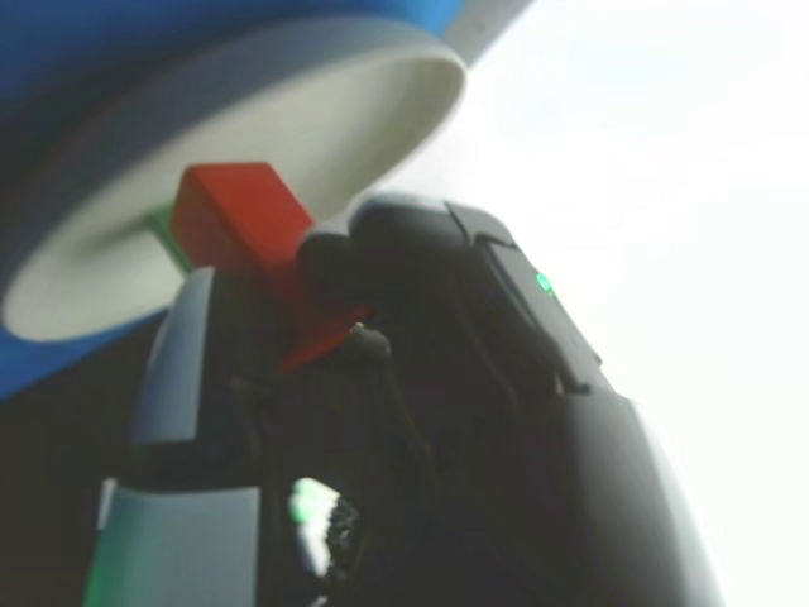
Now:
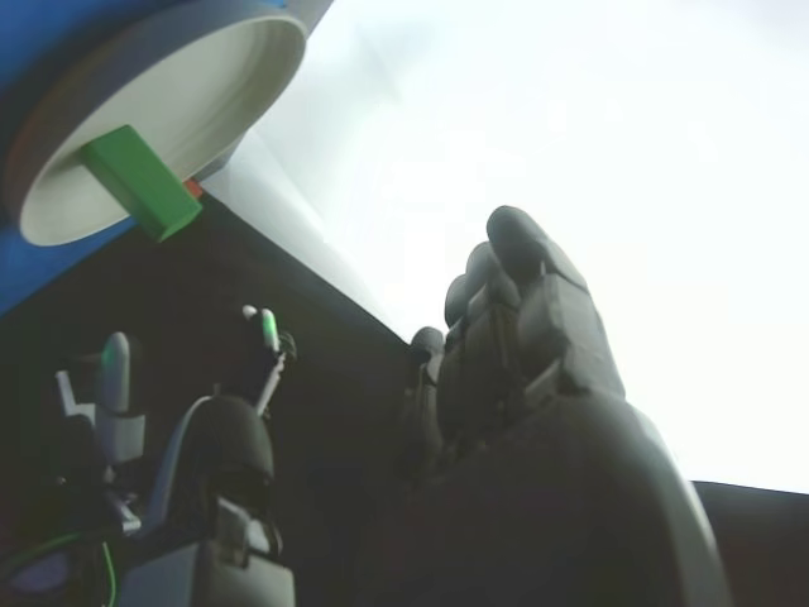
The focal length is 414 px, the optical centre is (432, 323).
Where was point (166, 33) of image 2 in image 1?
[231, 88]
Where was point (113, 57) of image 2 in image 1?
[134, 127]
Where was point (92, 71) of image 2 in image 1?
[99, 149]
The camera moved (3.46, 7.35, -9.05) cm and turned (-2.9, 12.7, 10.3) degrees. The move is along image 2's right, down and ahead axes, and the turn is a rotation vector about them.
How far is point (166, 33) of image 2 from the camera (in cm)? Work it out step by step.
In image 1: (231, 88)
Lens distortion: small
With the camera's turn undone = (231, 88) rotated by (2.9, -12.7, -10.3) degrees = (40, 74)
Disparity in x = 40 - 166 = -126 px
Pixels from centre = 40 - 432 = -392 px
Depth = (focal length * move right - pixels from centre * move ahead) / disparity = (414 * 3.46 - (-392) * (-9.05)) / (-126) = (1432.44 - 3547.6) / (-126) = -2115.16 / (-126) = 16.8 cm
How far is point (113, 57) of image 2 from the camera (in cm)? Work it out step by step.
In image 1: (134, 127)
Lens distortion: small
With the camera's turn undone = (134, 127) rotated by (2.9, -12.7, -10.3) degrees = (-91, 132)
Disparity in x = -91 - 113 = -204 px
Pixels from centre = -91 - 432 = -523 px
Depth = (focal length * move right - pixels from centre * move ahead) / disparity = (414 * 3.46 - (-523) * (-9.05)) / (-204) = (1432.44 - 4733.15) / (-204) = -3300.71 / (-204) = 16.2 cm
